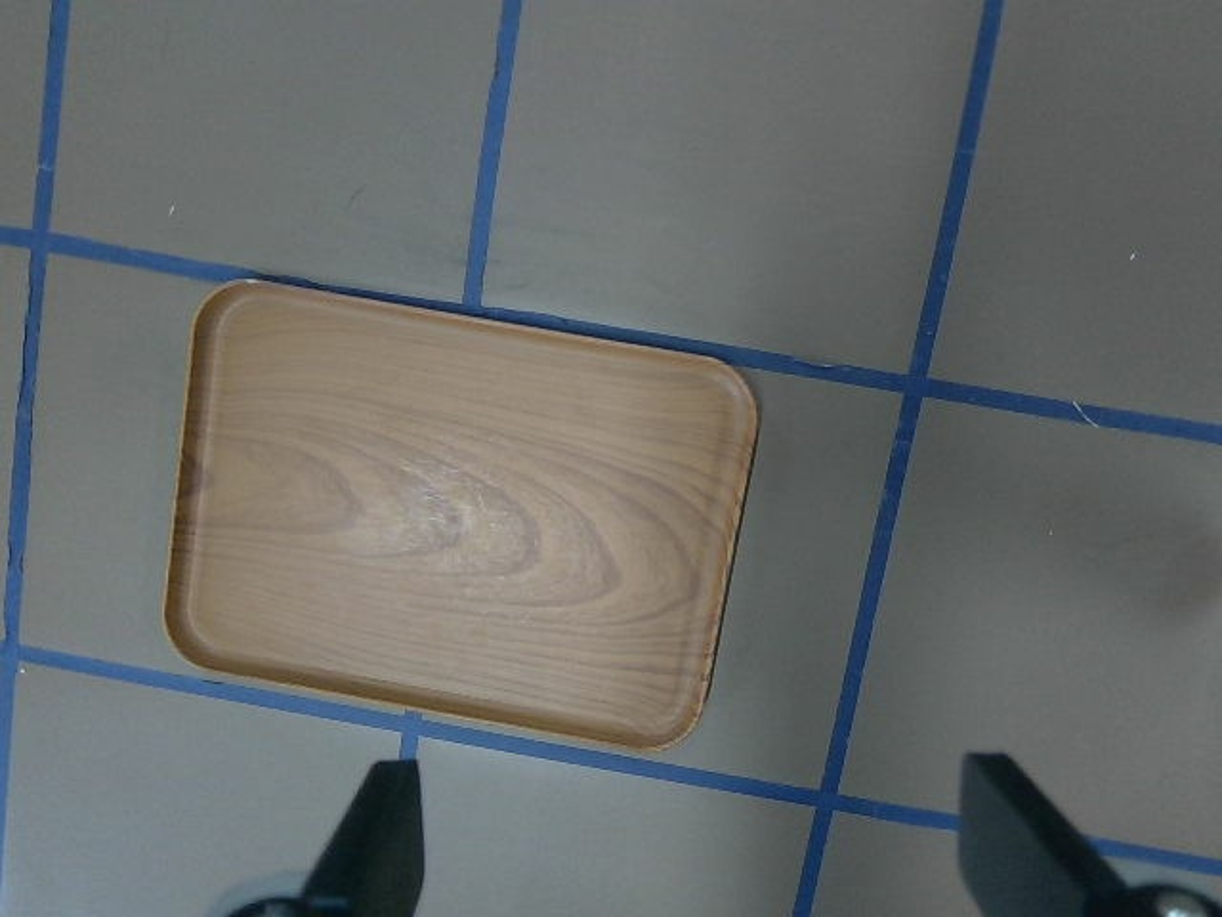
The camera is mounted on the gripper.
Operator: check: width of the tray < 20 centimetres? Write 1 for yes and 0 for no.
Robot: 0
